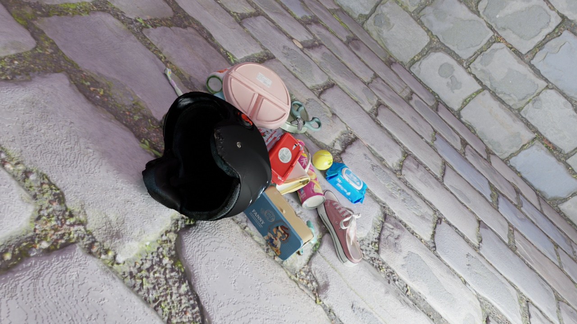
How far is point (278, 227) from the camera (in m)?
0.960
